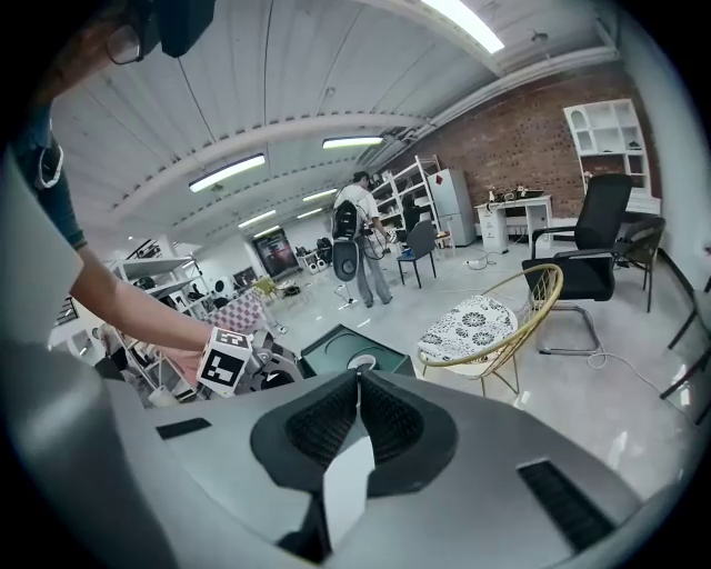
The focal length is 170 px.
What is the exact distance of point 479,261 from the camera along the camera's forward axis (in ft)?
10.470

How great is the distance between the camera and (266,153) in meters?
3.483

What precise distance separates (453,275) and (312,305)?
3586 millimetres

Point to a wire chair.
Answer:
[489, 333]

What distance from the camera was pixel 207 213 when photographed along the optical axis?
15.532 ft

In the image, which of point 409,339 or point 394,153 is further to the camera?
point 394,153

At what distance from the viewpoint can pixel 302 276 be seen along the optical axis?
806.3cm

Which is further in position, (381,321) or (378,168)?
(378,168)

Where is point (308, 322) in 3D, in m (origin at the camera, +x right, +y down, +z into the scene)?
(-1.070, 0.821, 3.621)

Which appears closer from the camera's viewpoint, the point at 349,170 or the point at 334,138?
the point at 334,138

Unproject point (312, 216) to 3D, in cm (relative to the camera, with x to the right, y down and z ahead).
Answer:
(-207.6, -334.3, 753.0)

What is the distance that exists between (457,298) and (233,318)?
419.5cm

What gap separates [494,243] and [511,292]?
2425mm

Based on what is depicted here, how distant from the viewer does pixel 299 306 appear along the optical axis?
490.6 cm

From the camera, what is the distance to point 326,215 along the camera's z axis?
7.747 metres

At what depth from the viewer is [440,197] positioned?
4310 mm

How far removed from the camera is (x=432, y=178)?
418.4cm

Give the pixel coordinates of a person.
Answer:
(361,240)

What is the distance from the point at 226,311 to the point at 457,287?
4473 millimetres
